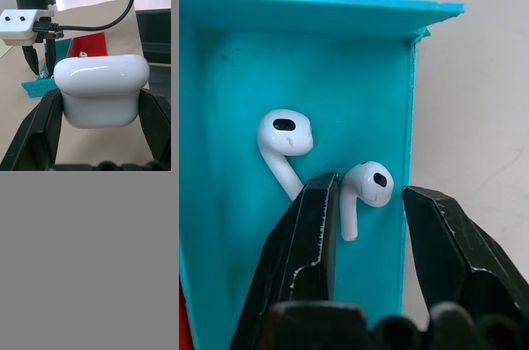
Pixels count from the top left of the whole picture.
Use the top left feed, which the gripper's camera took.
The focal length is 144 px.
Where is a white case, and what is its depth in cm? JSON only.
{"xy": [102, 91], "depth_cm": 7.6}
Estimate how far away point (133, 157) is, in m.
0.13
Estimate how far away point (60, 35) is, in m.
0.19
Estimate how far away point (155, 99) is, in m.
0.07
